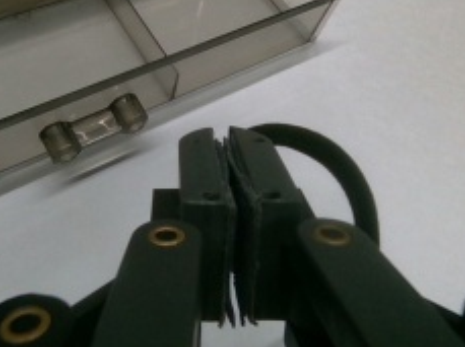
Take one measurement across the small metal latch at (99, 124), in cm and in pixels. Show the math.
Actual size ≈ 3.4 cm
Edges: (46, 148), (141, 106)
Size in the image = √((141 − 46)² + (148 − 106)²) = 104 px
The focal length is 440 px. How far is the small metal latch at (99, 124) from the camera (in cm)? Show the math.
Depth = focal length × actual size ÷ size in the image = 440 × 3.4 ÷ 104 = 14.4 cm
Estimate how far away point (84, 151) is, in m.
0.162
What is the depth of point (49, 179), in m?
0.154
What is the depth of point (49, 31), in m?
0.187
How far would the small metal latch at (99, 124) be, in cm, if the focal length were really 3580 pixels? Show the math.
Depth = focal length × actual size ÷ size in the image = 3580 × 3.4 ÷ 104 = 117.0 cm
